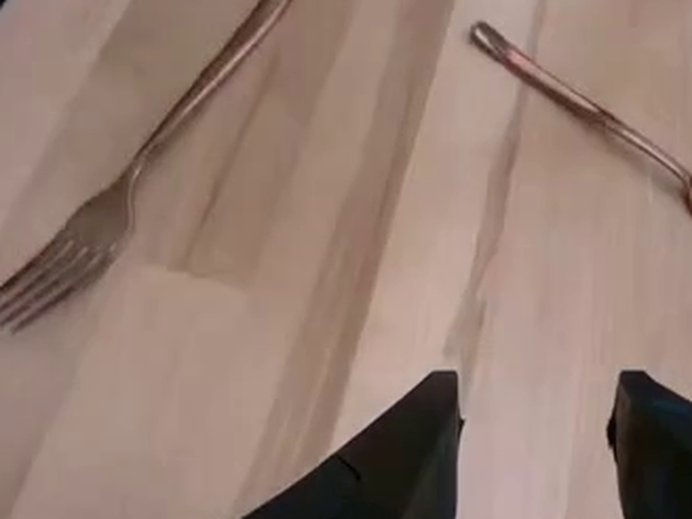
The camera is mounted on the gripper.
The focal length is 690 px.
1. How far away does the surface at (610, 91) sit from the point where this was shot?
0.336 meters
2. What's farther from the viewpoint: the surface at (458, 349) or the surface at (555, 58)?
The surface at (555, 58)
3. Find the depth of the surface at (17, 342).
0.262 meters
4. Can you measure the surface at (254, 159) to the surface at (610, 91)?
0.182 meters
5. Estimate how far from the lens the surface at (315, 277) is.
0.282 meters
